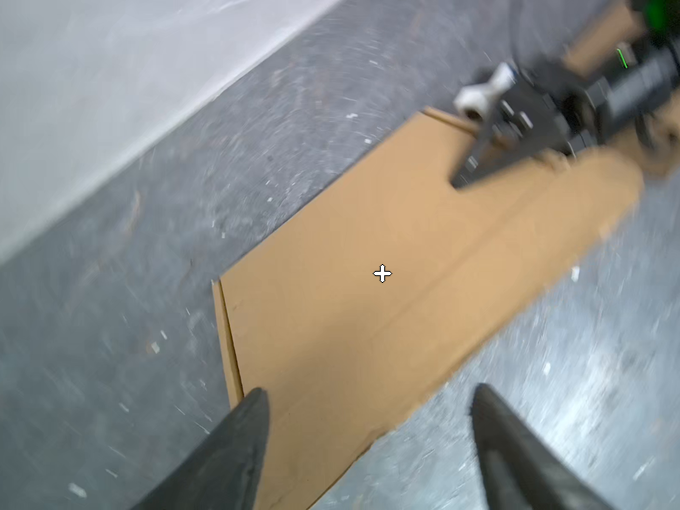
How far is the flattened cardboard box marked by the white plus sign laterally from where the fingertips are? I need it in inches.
0.4 to the right
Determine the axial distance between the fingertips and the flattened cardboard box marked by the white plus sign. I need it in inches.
4.6
